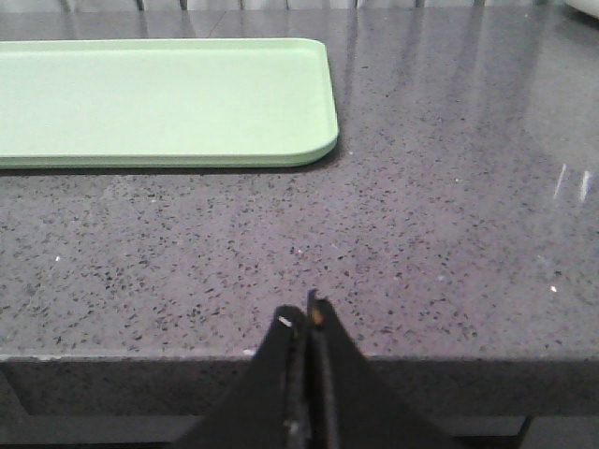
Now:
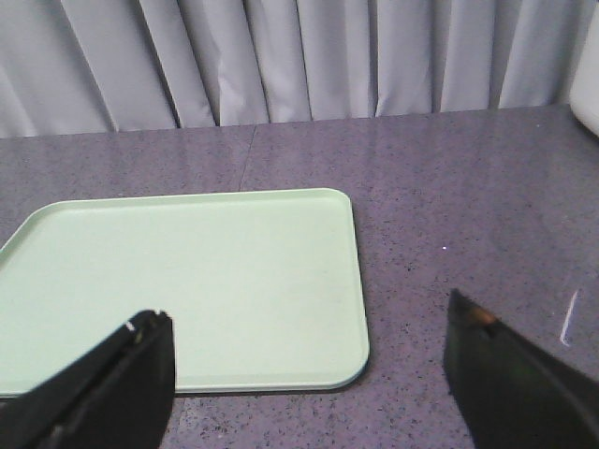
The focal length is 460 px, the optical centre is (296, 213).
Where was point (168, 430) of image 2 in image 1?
[88, 196]
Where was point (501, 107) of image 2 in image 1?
[487, 5]
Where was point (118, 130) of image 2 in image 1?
[73, 11]
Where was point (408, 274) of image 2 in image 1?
[386, 99]
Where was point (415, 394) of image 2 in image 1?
[389, 174]
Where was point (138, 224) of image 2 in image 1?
[82, 60]
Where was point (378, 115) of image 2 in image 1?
[359, 7]
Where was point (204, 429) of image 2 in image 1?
[134, 196]
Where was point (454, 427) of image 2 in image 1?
[434, 195]
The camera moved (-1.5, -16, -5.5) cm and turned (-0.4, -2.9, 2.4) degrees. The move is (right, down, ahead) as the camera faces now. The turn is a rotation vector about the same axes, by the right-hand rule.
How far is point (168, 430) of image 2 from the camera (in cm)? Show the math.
In image 1: (88, 196)
Lens distortion: small
With the camera's turn undone = (88, 196) rotated by (0.4, 2.9, -2.4) degrees = (115, 201)
Parallax in y = 201 - 430 = -229 px
Pixels from centre = 201 - 213 = -12 px
Depth = (focal length · move down - pixels from centre · move ahead) / parallax = (460 · (-16) - (-12) · (-5.5)) / (-229) = (-7360 - 66) / (-229) = -7426 / (-229) = 32.4 cm
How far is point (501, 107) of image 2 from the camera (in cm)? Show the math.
In image 1: (487, 5)
Lens distortion: small
With the camera's turn undone = (487, 5) rotated by (0.4, 2.9, -2.4) degrees = (506, -12)
Parallax in y = -12 - 107 = -119 px
Pixels from centre = -12 - 213 = -225 px
Depth = (focal length · move down - pixels from centre · move ahead) / parallax = (460 · (-16) - (-225) · (-5.5)) / (-119) = (-7360 - 1237.5) / (-119) = -8597.5 / (-119) = 72.2 cm
